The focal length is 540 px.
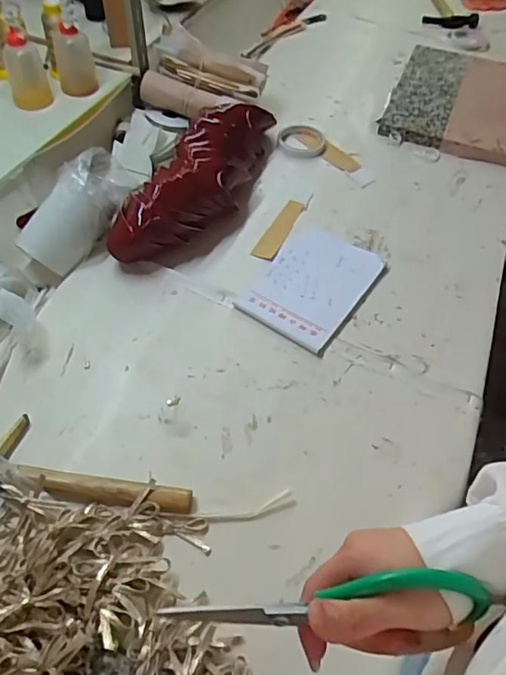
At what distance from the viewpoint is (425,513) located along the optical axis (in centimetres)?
61.3

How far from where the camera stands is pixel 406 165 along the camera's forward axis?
3.367 ft

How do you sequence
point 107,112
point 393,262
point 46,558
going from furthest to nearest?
point 107,112 > point 393,262 > point 46,558

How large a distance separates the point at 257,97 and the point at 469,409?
714 mm

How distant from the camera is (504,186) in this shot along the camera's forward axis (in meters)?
0.969

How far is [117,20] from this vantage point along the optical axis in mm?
1052

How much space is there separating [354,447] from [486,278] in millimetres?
382

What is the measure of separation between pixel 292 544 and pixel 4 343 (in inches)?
18.30

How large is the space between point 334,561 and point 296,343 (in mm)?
435

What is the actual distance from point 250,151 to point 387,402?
1.701ft

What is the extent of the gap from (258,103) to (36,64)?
15.99 inches

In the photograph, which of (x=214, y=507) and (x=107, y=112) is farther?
(x=107, y=112)

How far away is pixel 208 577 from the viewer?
55.9 centimetres

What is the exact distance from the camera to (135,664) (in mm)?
490

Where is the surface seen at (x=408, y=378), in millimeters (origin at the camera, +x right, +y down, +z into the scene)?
(210, 56, 724)

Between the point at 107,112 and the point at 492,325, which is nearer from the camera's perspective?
the point at 492,325

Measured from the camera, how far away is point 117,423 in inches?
26.29

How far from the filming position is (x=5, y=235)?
0.835m

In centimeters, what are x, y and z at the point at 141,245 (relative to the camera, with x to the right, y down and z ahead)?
(-16.4, -13.6, 79.0)

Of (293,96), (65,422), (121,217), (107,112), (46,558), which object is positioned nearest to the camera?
(46,558)

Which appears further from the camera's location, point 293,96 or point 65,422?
point 293,96

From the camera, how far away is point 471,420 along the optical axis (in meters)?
0.684

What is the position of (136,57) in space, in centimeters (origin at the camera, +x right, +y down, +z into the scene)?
(-23.5, -56.6, 108.2)
